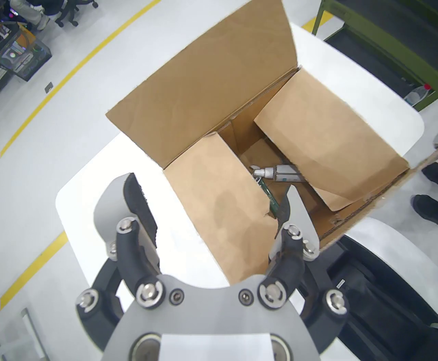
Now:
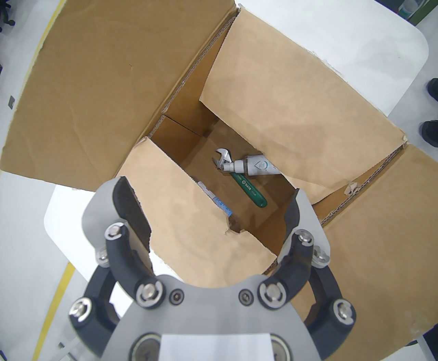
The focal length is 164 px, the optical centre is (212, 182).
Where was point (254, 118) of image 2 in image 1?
[295, 139]
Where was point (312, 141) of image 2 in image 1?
[340, 161]
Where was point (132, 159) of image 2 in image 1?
[199, 145]
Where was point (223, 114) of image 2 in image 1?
[271, 133]
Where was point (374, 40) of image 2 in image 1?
[386, 109]
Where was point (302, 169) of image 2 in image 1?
[329, 182]
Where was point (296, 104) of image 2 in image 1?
[331, 133]
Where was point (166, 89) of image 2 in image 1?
[239, 103]
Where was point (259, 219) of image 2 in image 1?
hidden
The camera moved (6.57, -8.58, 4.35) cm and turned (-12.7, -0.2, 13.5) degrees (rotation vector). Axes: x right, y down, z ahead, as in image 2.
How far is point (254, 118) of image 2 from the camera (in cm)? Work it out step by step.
In image 1: (295, 139)
Lens distortion: small
With the camera's turn undone = (295, 139) rotated by (12.7, 0.2, -13.5) degrees = (286, 76)
Disparity in y = 76 − 118 = -42 px
Pixels from centre = 76 − 182 = -106 px
Depth = (focal length × move down − pixels from centre × move ahead) ÷ disparity = (164 × (-8.58) − (-106) × 4.35) ÷ (-42) = (-1407.12 − (-461.1)) ÷ (-42) = -946.02 ÷ (-42) = 22.5 cm
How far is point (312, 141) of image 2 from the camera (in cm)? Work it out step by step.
In image 1: (340, 161)
Lens distortion: small
With the camera's turn undone = (340, 161) rotated by (12.7, 0.2, -13.5) degrees = (337, 90)
Disparity in y = 90 − 141 = -51 px
Pixels from centre = 90 − 182 = -92 px
Depth = (focal length × move down − pixels from centre × move ahead) ÷ disparity = (164 × (-8.58) − (-92) × 4.35) ÷ (-51) = (-1407.12 − (-400.2)) ÷ (-51) = -1006.92 ÷ (-51) = 19.7 cm
